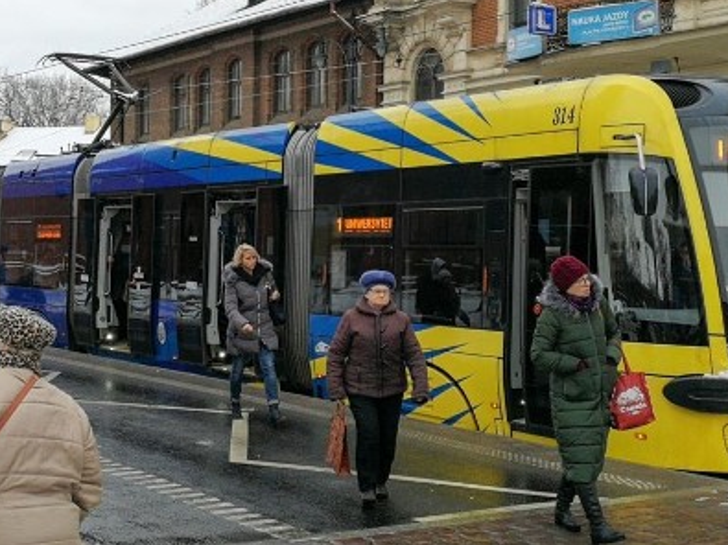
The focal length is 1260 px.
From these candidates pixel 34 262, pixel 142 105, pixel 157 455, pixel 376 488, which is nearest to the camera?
pixel 376 488

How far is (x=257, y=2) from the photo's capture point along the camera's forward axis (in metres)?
45.6

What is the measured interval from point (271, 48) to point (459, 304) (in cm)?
3070

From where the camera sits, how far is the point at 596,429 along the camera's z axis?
26.0ft

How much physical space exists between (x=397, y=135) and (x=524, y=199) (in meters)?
2.19

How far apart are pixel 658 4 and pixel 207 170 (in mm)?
12790

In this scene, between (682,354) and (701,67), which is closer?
(682,354)

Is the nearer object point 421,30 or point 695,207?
point 695,207

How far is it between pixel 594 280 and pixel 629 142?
2578mm

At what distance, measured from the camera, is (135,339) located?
17.8 meters

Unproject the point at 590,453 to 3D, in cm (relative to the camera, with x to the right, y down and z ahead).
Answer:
(138, 111, 789)

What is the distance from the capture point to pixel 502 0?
30954 mm

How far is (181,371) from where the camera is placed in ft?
55.9

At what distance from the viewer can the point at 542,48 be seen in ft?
91.8

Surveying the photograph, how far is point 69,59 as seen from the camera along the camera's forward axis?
23.9 metres

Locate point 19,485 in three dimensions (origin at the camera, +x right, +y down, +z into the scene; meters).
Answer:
(-1.09, 0.67, 3.93)

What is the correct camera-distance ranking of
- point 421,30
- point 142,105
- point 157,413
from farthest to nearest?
point 142,105 > point 421,30 > point 157,413

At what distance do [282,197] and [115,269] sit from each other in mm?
4832

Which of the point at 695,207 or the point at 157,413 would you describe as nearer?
the point at 695,207

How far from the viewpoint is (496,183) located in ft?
38.1

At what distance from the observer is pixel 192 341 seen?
54.9 ft

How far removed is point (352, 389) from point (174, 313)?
865cm

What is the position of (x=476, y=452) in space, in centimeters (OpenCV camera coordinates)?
(95, 153, 1091)
